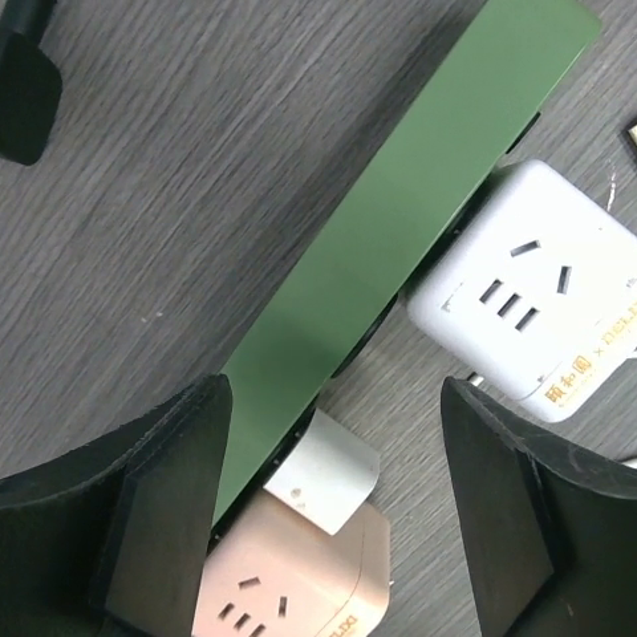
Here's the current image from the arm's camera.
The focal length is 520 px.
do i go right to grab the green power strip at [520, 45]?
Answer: yes
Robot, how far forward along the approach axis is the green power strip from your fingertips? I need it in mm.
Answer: about 56 millimetres
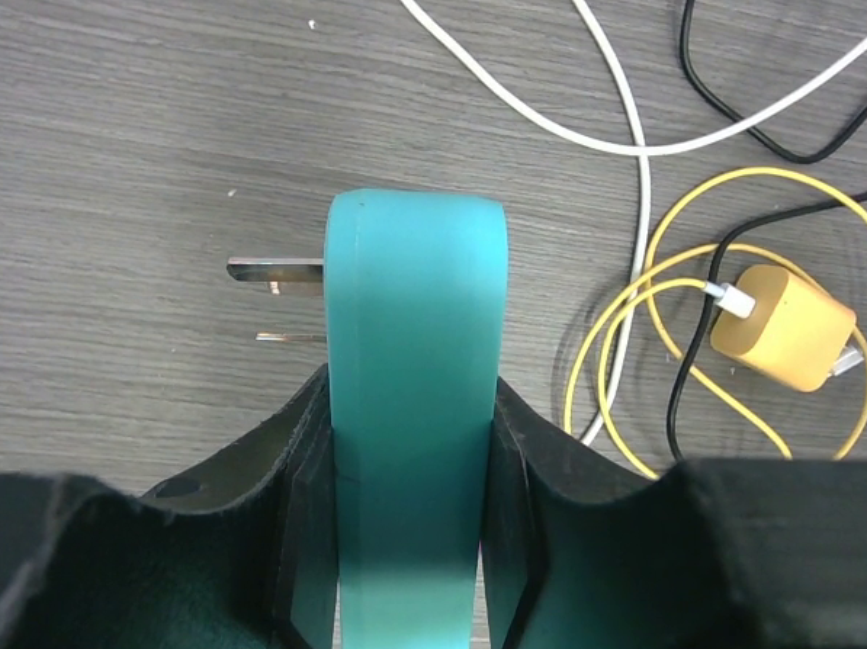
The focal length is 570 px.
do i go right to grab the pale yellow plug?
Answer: yes
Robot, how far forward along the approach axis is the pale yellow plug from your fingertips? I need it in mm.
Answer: about 61 millimetres
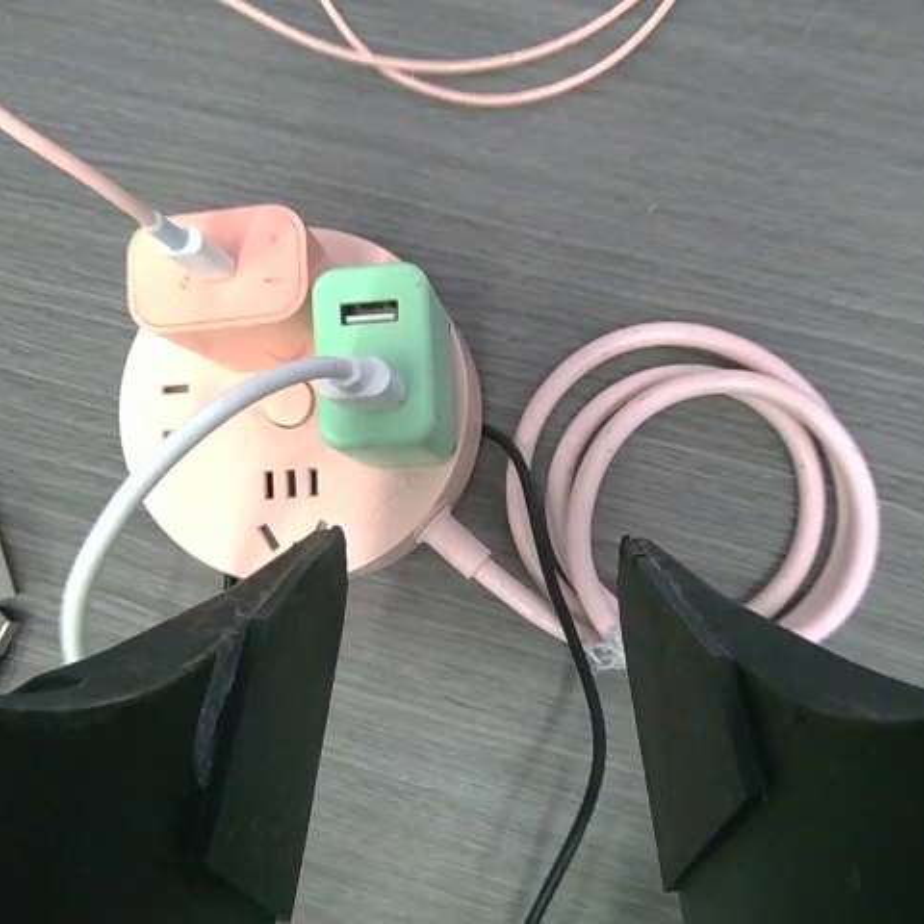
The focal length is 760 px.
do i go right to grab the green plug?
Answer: no
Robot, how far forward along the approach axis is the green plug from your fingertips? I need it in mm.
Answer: about 45 millimetres
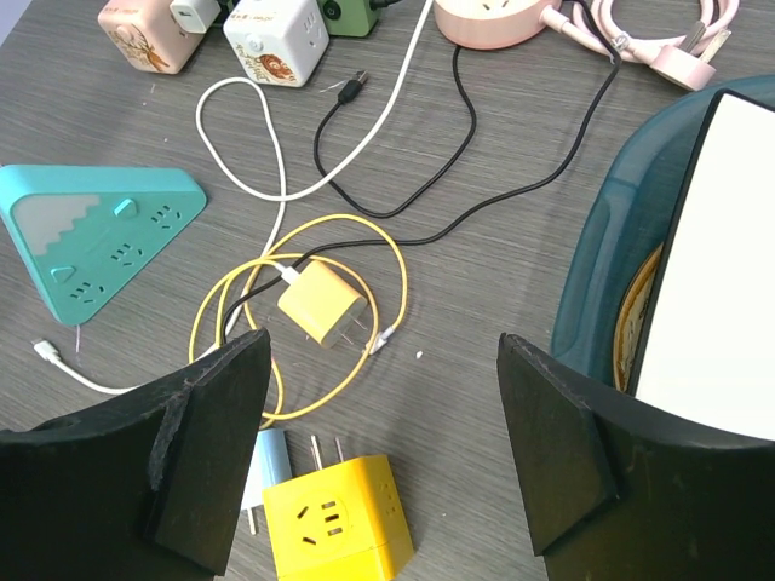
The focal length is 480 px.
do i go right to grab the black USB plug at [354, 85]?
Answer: no
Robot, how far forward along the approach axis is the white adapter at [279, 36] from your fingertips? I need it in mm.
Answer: about 288 millimetres
